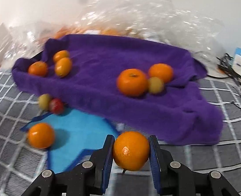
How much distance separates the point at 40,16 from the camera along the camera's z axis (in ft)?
1.442

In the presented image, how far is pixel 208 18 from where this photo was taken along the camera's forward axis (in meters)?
0.257

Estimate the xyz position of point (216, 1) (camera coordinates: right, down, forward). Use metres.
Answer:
(0.309, -0.330, 0.281)

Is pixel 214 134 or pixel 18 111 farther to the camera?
pixel 18 111

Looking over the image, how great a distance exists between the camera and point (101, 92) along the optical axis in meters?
0.162

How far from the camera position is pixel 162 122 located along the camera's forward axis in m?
0.146

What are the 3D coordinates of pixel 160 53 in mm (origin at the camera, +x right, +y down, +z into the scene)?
(89, -102, 289)

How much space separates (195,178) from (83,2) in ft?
1.783

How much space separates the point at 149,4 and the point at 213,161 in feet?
1.424

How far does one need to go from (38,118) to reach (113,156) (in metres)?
0.143

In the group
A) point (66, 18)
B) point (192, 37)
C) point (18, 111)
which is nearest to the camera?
point (18, 111)

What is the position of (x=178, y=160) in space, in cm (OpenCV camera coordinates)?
(6.5, 7.1, 13.2)

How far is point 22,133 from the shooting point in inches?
6.09

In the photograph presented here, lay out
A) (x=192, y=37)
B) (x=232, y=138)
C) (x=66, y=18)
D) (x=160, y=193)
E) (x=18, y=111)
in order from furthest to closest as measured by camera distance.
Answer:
(x=66, y=18) → (x=192, y=37) → (x=18, y=111) → (x=232, y=138) → (x=160, y=193)

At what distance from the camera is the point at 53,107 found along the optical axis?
6.83 inches

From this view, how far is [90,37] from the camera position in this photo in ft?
1.088

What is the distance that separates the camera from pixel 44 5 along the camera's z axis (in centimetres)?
40.4

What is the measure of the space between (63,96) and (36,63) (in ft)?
0.406

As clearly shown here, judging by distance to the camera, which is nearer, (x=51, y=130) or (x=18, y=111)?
(x=51, y=130)

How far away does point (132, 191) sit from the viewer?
0.361 ft

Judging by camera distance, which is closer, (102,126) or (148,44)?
(102,126)

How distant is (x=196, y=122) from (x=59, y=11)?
572 mm

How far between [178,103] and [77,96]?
0.140 m
